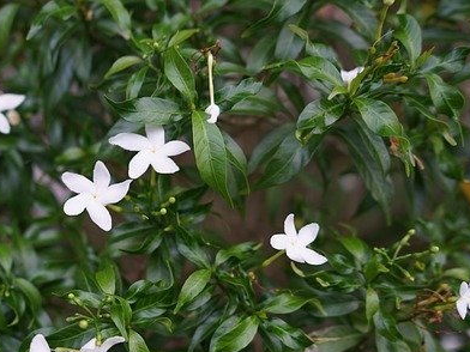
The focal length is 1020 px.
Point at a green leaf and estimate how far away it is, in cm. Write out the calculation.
Pixel: (211, 156)
Endpoints: (197, 110), (229, 204)
Size in the image = √((229 − 197)² + (204 − 110)²) = 99 px
Actual size ≈ 3.9 cm
Distance from the camera = focal length × actual size ÷ size in the image = 1020 × 3.9 ÷ 99 = 40.2 cm
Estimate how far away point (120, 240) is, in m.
0.454
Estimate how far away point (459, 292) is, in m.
0.427
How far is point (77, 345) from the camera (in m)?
0.419
